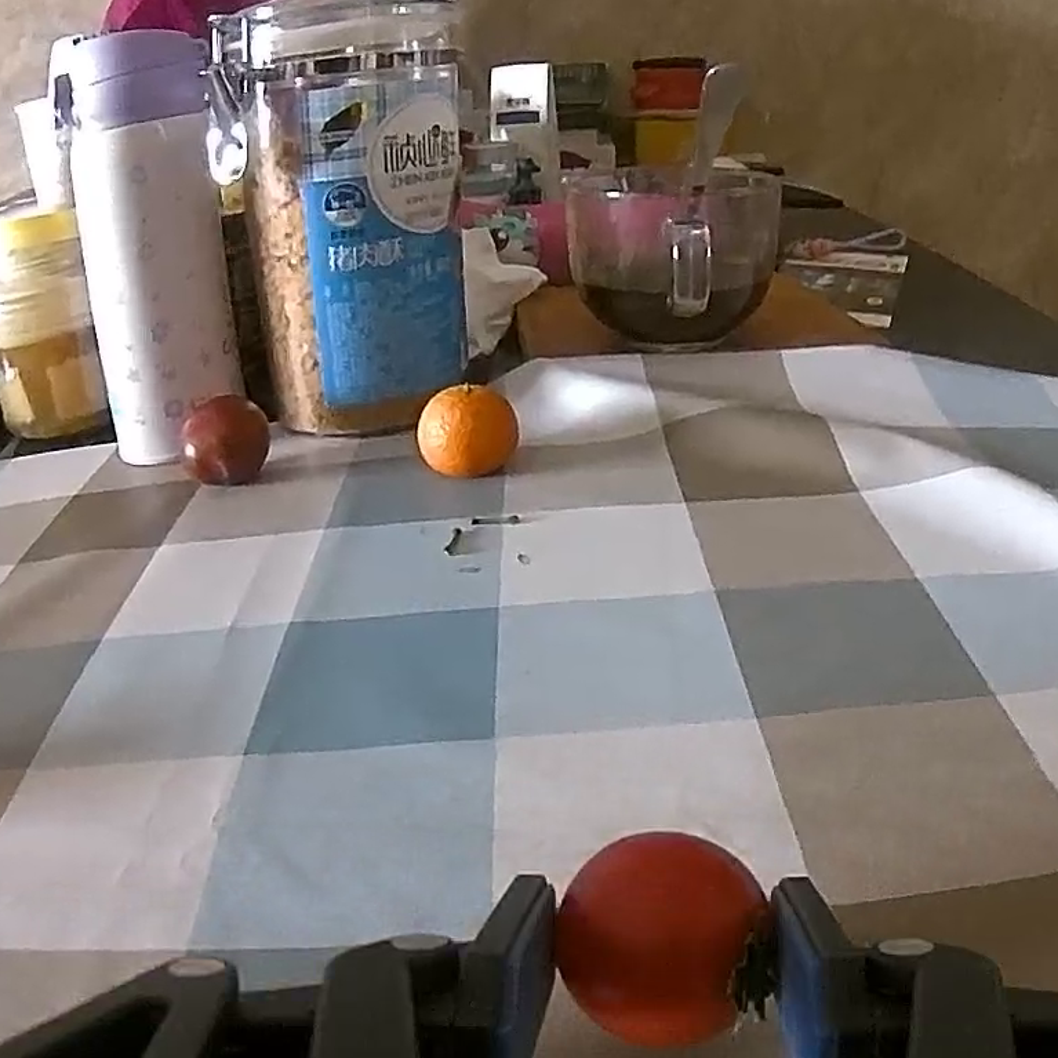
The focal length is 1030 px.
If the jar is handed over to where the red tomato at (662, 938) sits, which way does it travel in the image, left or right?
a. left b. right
b
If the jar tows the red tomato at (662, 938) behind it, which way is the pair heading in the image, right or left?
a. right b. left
b
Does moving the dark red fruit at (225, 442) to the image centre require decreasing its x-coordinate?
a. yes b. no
b
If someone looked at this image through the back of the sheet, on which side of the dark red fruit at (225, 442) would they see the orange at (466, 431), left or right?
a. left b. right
a
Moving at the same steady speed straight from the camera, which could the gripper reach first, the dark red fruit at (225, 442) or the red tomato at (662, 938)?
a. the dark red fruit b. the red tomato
b
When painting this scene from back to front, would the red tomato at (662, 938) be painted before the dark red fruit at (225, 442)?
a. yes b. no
b
